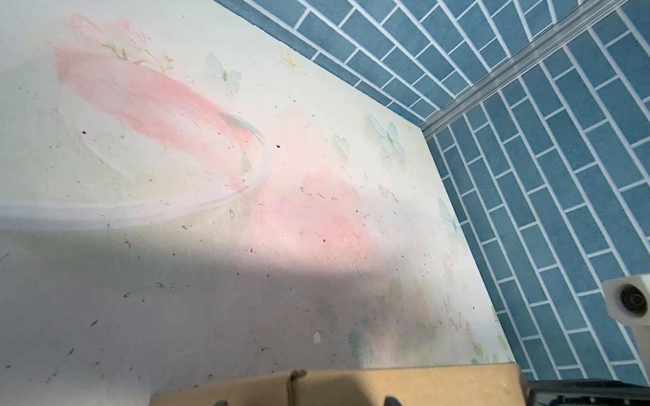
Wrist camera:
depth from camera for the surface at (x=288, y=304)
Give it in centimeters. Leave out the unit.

26.2

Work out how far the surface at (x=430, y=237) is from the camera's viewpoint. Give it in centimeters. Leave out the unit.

56.4

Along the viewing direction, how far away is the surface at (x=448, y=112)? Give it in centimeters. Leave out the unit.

82.9

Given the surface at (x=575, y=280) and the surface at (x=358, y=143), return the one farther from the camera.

surface at (x=575, y=280)

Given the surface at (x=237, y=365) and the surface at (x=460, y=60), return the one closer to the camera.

surface at (x=237, y=365)

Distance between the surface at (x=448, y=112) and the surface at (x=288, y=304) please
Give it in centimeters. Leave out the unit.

73.5

